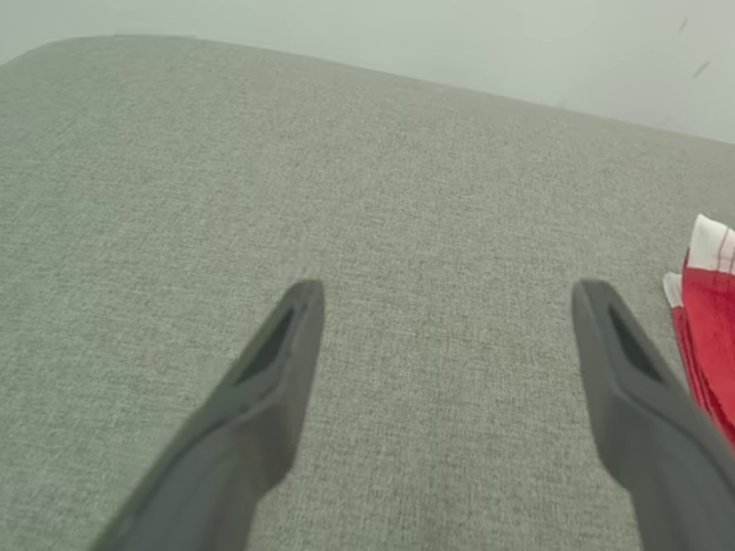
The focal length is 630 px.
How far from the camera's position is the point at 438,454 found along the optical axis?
7.36 inches

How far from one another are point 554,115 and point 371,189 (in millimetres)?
167

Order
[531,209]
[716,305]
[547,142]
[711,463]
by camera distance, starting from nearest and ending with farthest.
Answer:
[711,463], [716,305], [531,209], [547,142]

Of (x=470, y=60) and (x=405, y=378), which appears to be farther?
(x=470, y=60)

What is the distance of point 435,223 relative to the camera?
26.5 cm

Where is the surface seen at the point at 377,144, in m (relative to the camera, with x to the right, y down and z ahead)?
(0.005, -0.067, 0.314)

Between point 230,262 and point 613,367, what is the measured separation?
183 millimetres

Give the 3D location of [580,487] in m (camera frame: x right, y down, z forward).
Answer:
(0.062, 0.063, 0.182)

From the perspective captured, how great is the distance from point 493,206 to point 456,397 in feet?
0.359

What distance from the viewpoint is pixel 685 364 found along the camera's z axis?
21.3 cm

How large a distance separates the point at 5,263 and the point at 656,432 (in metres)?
0.234

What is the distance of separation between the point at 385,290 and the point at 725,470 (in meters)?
0.174

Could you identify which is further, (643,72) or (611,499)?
(643,72)

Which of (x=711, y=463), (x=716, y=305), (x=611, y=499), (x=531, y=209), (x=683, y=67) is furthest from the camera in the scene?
(x=683, y=67)

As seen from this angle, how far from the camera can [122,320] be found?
217mm

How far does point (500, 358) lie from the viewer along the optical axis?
0.701 feet

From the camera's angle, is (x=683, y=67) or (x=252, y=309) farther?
(x=683, y=67)

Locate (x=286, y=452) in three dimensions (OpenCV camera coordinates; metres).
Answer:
(-0.011, 0.024, 0.089)

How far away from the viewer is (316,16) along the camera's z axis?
554mm

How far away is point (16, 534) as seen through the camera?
168mm

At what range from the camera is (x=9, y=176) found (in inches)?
10.95

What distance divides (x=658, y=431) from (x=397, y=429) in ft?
0.428

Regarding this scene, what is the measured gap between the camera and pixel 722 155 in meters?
0.363
